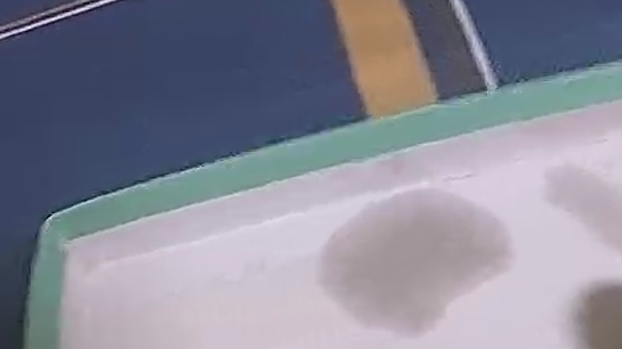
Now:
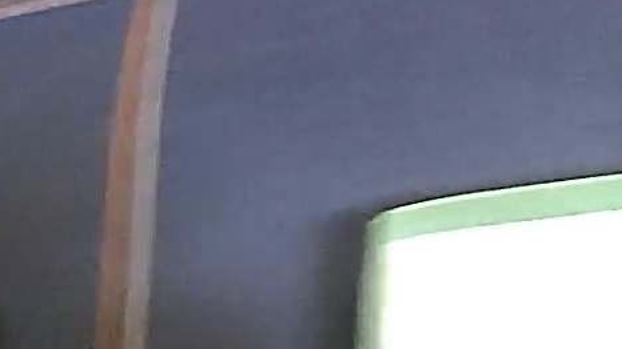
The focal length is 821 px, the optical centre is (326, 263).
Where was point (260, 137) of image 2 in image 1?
out of view
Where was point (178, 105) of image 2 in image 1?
out of view
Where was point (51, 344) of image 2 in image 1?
out of view
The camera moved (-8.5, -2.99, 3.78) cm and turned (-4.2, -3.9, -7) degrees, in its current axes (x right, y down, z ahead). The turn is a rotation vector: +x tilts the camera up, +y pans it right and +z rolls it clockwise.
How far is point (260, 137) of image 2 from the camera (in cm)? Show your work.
Same point in image 1: out of view, so can't triangulate
Estimated depth ~ 28.2 cm
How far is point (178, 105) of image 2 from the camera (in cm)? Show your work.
Same point in image 1: out of view, so can't triangulate
Estimated depth ~ 29.7 cm
